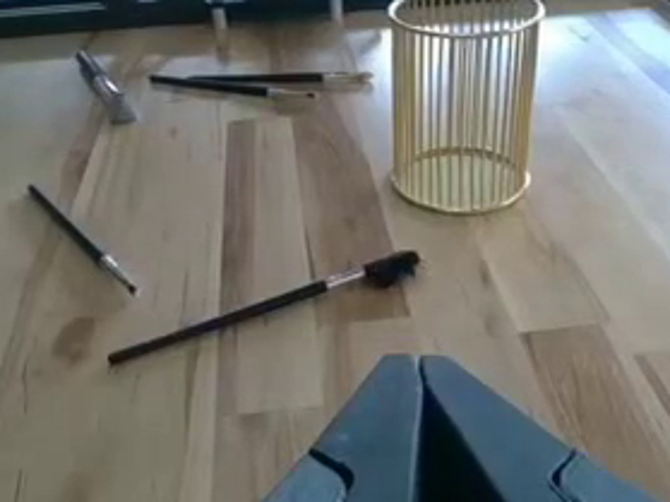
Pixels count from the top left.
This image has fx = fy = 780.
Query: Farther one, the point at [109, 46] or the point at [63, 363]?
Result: the point at [109, 46]
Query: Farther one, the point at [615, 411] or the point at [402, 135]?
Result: the point at [402, 135]
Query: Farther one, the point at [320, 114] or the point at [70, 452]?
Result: the point at [320, 114]
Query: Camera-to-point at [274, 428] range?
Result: 0.30 m
